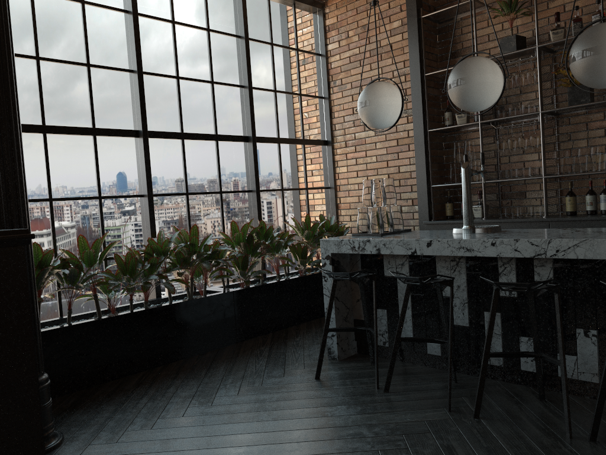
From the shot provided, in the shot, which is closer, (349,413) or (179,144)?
(349,413)

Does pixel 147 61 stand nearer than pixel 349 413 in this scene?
No

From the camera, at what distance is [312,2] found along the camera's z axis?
6050 mm

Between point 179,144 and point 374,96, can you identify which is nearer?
point 374,96

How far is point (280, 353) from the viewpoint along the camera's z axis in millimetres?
4148

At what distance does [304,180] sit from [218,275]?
1.82 meters

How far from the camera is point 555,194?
16.2 ft

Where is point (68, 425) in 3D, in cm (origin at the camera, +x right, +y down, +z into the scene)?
(-134, 113, 300)

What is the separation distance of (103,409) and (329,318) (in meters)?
1.53

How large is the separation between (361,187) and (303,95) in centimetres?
124

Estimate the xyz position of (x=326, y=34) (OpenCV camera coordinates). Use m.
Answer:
(0.28, -2.27, 6.19)

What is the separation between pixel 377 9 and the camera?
18.6 feet

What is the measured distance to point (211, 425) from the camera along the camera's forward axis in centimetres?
287

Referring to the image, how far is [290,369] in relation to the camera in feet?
12.3

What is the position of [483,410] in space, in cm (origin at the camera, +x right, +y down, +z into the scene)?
(97, 98, 282)

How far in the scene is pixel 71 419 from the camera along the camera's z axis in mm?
3090

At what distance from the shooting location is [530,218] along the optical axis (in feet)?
15.3

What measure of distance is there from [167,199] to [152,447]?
8.39 ft

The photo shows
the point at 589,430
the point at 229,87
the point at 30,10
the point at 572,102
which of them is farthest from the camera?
the point at 229,87

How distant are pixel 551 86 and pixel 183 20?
3.49 metres

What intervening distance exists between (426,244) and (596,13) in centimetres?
275

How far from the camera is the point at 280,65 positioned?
5.78 m

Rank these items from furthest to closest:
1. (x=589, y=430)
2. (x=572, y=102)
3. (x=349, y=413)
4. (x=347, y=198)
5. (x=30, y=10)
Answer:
(x=347, y=198) > (x=572, y=102) > (x=30, y=10) > (x=349, y=413) > (x=589, y=430)
